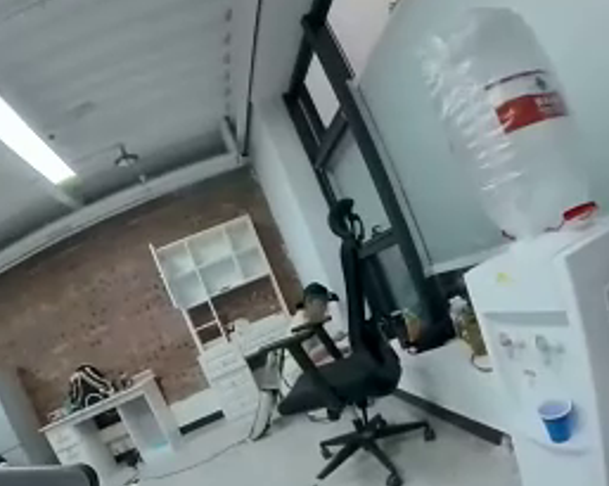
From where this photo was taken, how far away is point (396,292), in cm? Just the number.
282.1
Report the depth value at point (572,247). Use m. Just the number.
0.552
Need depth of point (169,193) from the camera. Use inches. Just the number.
156.1
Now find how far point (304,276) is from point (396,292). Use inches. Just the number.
44.9
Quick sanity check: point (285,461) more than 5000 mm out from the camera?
no
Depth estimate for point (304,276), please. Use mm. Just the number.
3684
